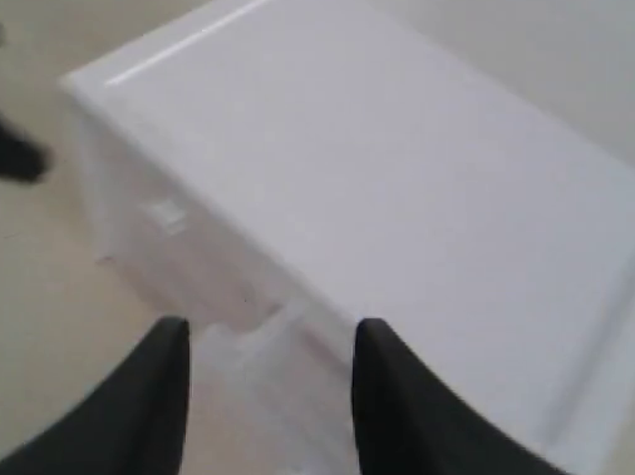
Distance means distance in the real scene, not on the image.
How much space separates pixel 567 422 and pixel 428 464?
27.5 cm

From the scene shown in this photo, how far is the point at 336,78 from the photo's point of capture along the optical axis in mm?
438

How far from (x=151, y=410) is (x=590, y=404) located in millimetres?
296

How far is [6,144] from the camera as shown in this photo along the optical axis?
1.241ft

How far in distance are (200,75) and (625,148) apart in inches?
18.27

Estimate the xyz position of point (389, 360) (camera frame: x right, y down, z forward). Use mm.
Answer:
(11, 20, 102)

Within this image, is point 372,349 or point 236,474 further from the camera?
point 236,474

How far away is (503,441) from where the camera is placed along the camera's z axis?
0.080 meters

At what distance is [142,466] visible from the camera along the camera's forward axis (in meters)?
0.080

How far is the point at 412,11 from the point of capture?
71.0 cm

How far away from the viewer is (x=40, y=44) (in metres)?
0.684

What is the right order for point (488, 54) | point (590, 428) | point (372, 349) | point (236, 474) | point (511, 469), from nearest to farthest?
point (511, 469)
point (372, 349)
point (590, 428)
point (236, 474)
point (488, 54)

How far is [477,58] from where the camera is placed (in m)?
0.694

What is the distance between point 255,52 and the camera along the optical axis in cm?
43.2

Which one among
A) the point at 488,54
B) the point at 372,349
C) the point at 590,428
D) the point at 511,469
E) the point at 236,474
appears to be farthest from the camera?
the point at 488,54

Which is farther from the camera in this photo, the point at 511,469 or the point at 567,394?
the point at 567,394

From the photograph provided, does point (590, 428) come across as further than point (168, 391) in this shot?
Yes

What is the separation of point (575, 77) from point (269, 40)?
355mm

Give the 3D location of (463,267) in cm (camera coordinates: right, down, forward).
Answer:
(8.4, 1.7, 36.6)

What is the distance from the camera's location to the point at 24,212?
0.569 m

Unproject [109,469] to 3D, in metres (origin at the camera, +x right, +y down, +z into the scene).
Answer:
(-0.022, 0.025, 0.068)

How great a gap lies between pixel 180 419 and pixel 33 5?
750mm

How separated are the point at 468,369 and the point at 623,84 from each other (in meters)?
0.417
